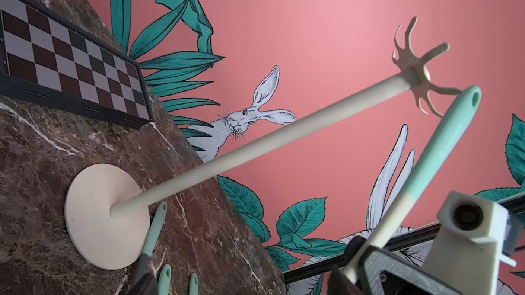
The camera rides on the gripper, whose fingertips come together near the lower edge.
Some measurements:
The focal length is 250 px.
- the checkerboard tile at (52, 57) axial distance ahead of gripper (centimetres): 27
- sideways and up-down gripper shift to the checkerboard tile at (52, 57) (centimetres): left: 24 / up: 4
